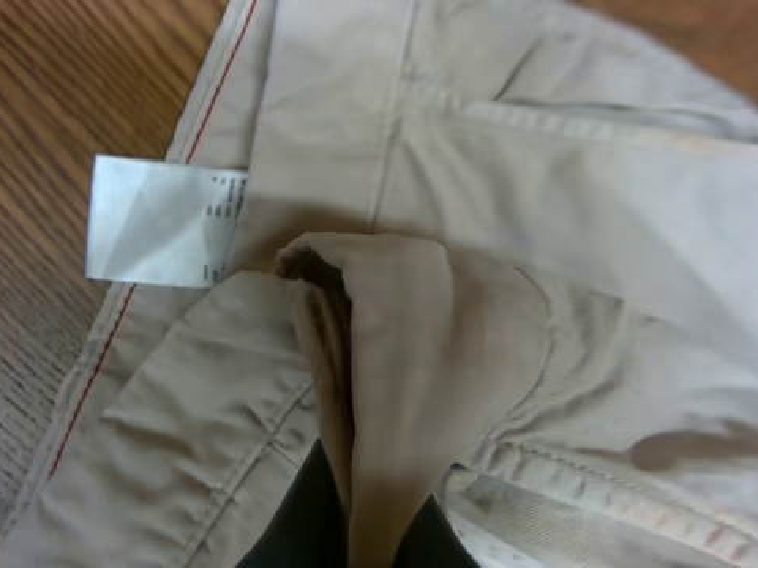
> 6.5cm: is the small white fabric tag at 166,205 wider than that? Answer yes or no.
No.
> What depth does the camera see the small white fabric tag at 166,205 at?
Approximately 15.3cm.
